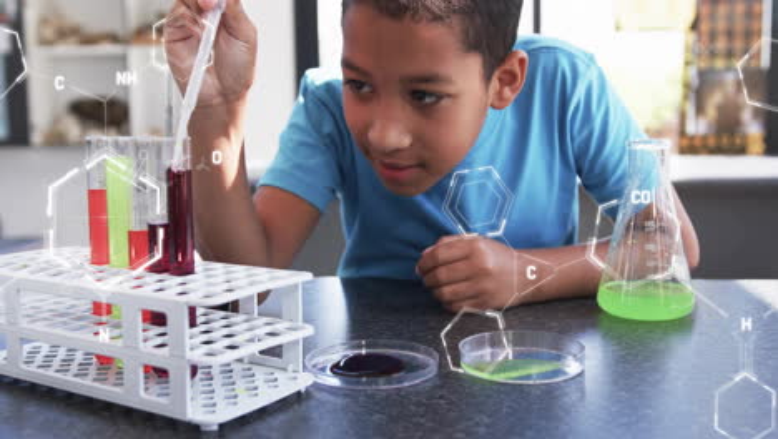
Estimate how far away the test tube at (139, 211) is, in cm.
56.5
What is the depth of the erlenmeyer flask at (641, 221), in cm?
79.1
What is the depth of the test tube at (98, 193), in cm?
56.3
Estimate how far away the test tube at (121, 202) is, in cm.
56.0
